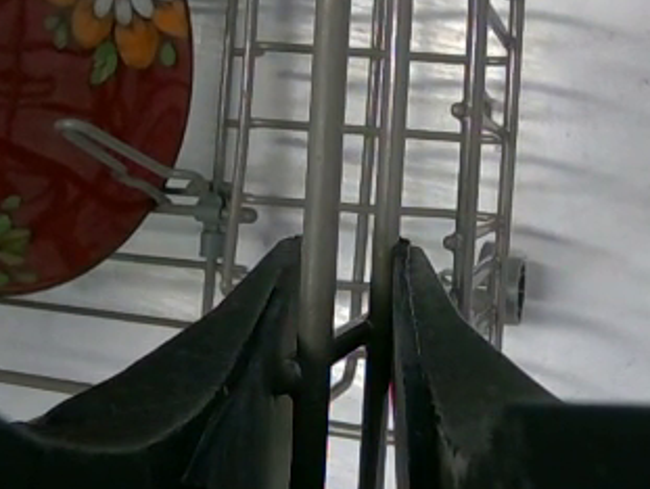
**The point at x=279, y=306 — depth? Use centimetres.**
~11.6 cm

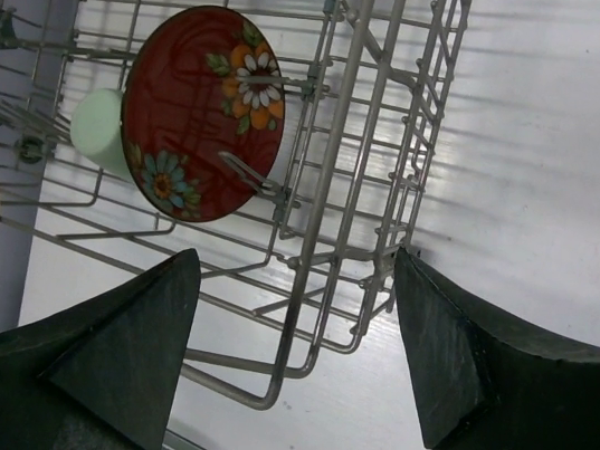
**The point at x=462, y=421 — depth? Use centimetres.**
~8.1 cm

